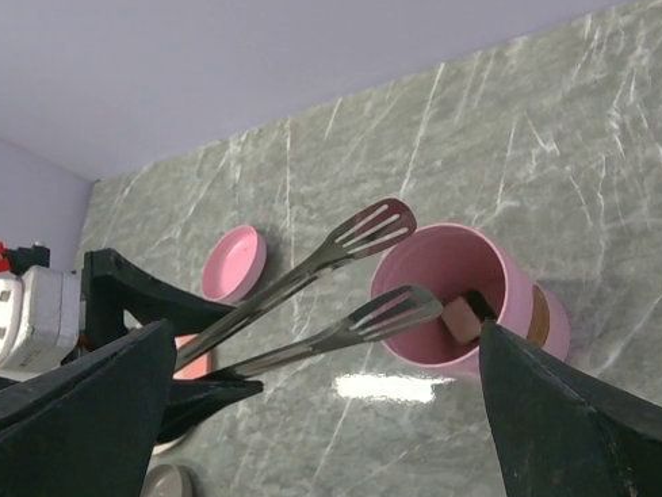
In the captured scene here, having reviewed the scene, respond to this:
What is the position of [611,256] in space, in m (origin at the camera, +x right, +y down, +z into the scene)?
(0.240, 0.007, 0.449)

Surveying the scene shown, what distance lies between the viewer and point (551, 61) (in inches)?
21.47

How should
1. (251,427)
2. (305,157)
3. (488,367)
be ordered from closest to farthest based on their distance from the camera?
(488,367)
(251,427)
(305,157)

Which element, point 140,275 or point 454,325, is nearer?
point 140,275

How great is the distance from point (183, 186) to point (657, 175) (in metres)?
0.688

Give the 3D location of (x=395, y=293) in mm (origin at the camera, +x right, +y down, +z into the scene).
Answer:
(35, 24, 287)

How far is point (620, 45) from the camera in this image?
0.505 meters

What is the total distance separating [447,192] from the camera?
0.571 m

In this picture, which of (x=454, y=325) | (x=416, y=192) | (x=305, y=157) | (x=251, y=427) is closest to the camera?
(x=454, y=325)

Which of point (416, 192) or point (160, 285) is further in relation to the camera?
point (416, 192)

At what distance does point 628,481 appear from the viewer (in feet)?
0.223

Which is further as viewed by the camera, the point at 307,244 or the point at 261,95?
the point at 261,95

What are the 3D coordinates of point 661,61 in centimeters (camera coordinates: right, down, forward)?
(29.9, -16.9, 47.7)

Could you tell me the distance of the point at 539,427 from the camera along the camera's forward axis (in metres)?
0.100

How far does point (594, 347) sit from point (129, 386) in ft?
1.364

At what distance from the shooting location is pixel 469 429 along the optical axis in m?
0.476

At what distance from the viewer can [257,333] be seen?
2.222 feet

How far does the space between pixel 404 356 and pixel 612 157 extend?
0.272 m

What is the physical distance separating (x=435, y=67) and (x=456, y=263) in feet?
1.027

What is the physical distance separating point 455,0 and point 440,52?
0.244 feet

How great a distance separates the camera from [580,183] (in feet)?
1.596

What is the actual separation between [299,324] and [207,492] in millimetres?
237

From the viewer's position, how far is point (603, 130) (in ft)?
1.604
